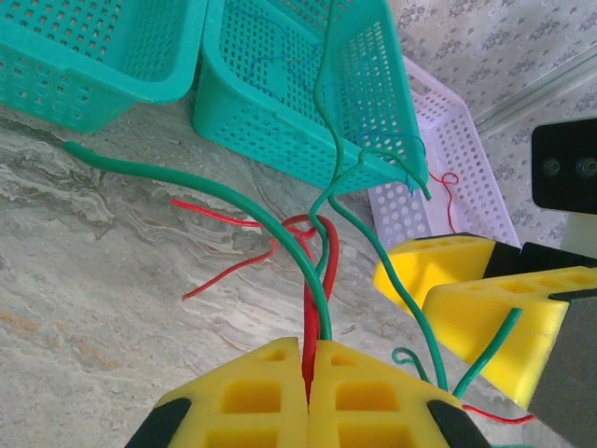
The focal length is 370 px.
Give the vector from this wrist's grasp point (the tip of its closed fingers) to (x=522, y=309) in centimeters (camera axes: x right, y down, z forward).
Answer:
(6.4, -1.0, 1.5)

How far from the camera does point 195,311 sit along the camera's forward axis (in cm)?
28.4

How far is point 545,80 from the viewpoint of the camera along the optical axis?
30.22 inches

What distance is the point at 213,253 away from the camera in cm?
31.3

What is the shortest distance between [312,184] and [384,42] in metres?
0.24

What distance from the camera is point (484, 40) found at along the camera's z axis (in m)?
0.67

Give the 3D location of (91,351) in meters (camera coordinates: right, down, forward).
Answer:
(-0.135, 0.081, 0.231)

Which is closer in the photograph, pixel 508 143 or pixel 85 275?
pixel 85 275

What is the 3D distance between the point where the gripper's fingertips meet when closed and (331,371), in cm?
2.1

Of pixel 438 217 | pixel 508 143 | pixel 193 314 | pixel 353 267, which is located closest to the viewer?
pixel 193 314

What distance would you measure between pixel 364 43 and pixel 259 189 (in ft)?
0.99

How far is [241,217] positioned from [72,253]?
0.14 m

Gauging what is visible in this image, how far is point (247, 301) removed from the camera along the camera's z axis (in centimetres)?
31.7

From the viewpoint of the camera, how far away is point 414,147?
1.333 ft

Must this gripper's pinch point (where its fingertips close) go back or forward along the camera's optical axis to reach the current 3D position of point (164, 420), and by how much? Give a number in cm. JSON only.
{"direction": "back", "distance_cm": 3.5}

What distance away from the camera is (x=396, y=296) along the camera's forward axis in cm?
16.7

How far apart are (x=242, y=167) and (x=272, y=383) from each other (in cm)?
32.0

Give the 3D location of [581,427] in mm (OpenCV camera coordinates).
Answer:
(86, 62, 112)

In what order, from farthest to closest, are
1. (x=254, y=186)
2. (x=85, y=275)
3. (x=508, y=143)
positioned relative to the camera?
1. (x=508, y=143)
2. (x=254, y=186)
3. (x=85, y=275)

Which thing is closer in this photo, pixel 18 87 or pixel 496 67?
pixel 18 87

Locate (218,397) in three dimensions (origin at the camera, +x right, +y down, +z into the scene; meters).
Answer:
(-0.015, 0.031, 0.065)

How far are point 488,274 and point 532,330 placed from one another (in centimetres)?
7.6

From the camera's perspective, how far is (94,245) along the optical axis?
256 mm

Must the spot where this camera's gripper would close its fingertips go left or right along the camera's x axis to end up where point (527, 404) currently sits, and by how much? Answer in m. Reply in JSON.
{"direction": "right", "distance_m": 0.066}

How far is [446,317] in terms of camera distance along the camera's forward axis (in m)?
0.12

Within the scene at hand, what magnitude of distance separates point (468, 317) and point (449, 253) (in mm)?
58

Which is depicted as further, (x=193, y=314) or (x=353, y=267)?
(x=353, y=267)
